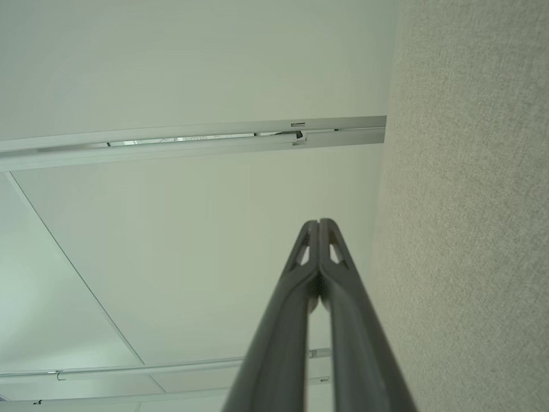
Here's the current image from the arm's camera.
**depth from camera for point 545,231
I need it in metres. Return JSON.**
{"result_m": 0.134}

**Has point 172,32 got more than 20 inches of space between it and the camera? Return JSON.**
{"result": true}

